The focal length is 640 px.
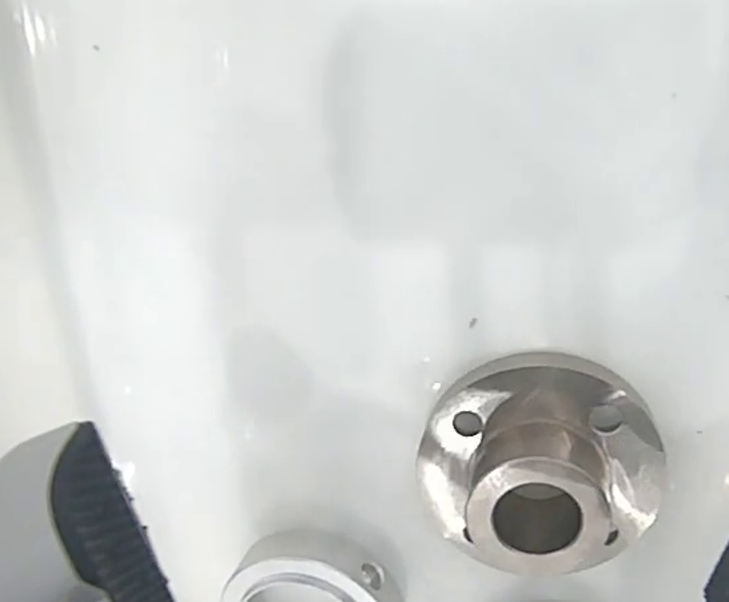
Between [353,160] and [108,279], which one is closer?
[353,160]

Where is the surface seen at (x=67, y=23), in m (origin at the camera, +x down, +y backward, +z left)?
(-0.055, -0.147, 0.059)

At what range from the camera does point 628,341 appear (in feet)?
0.438

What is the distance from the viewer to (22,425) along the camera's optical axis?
0.182m

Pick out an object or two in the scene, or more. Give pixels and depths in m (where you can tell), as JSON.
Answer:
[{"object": "clear shallow tray", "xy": [31, 144]}, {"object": "steel flanged hub", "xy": [541, 491], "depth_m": 0.125}]

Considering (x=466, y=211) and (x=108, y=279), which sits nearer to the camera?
(x=466, y=211)

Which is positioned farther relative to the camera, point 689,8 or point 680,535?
point 680,535

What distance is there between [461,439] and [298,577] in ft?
0.198

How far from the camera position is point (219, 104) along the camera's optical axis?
144 mm

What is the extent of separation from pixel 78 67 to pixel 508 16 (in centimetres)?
8.7

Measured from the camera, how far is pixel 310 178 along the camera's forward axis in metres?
0.143

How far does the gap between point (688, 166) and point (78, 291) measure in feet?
0.453

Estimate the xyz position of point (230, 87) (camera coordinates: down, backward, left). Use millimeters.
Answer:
(-41, -142, 26)

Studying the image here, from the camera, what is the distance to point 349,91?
5.36 inches

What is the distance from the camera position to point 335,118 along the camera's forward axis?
0.454 ft

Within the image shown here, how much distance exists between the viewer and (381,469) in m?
0.158

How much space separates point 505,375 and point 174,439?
9.1cm

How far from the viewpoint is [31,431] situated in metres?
0.181
